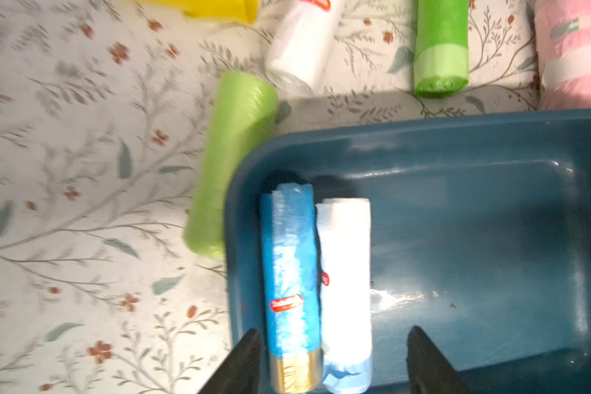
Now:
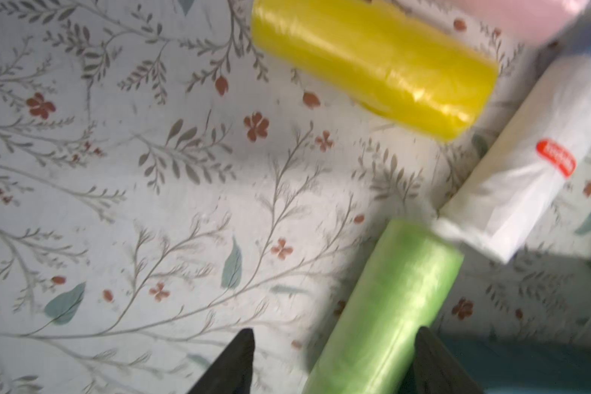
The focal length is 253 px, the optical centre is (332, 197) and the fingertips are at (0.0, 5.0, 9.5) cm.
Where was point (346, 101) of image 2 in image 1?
[180, 19]
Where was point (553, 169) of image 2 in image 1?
[311, 5]
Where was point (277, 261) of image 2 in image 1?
[158, 148]
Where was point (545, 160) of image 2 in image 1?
[303, 1]
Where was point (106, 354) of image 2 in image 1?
[36, 254]
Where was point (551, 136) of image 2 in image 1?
out of view
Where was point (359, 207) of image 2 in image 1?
[211, 92]
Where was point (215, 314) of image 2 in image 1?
[119, 201]
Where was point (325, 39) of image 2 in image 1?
out of view
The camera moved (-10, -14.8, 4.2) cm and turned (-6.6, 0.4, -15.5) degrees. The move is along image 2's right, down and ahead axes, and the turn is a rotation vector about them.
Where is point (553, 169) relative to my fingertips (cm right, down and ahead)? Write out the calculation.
Same point in image 1: (311, 5)
Lens distortion: small, but non-square pixels can throw off triangulation
Depth ~ 14.0 cm
Right of the camera ~ 12.3 cm
Down from the camera ~ -1.4 cm
From the fingertips = (right, down, depth) - fingertips = (12.3, -1.4, 14.0) - (0.0, 5.0, 9.5) = (12.3, -6.4, 4.5) cm
Would closing now pinch that exact spot? no
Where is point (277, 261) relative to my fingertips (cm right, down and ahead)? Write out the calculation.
Same point in image 1: (158, 148)
Lens distortion: small
With the camera's turn undone = (158, 148) rotated by (6.6, -0.4, 15.5) degrees = (173, 69)
Shift in y = 69 - 261 = -192 px
Pixels from centre = 69 - 197 = -128 px
Depth = (focal length * move down - pixels from centre * move ahead) / shift = (253 * (-14.8) - (-128) * 4.2) / (-192) = (-3744.4 - (-537.6)) / (-192) = -3206.8 / (-192) = 16.7 cm
Right of the camera ~ -3.6 cm
Down from the camera ~ 4.0 cm
From the fingertips = (right, down, depth) - fingertips = (-3.6, 4.0, 16.7) - (0.0, 5.0, 9.5) = (-3.6, -1.0, 7.2) cm
Would closing now pinch that exact spot? no
